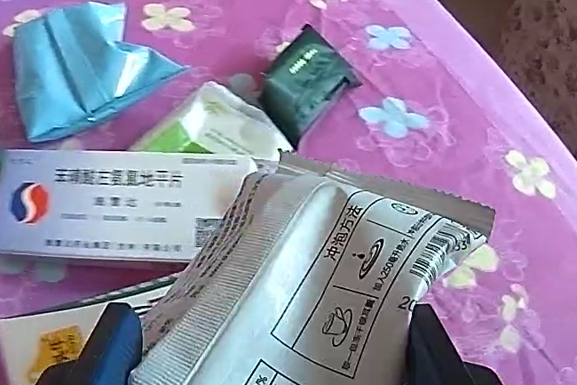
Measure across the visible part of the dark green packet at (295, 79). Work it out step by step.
Actual size ≈ 3.9 cm
Endpoints: (276, 59), (325, 109)
Apparent size = √((325 − 276)² + (109 − 59)²) = 70 px
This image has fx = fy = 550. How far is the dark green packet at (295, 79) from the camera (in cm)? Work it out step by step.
Depth = focal length × actual size / apparent size = 550 × 3.9 / 70 = 30.6 cm
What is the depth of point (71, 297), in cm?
21.8
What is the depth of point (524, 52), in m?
1.003
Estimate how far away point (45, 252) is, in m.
0.210
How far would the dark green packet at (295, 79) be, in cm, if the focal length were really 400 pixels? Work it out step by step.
Depth = focal length × actual size / apparent size = 400 × 3.9 / 70 = 22.3 cm
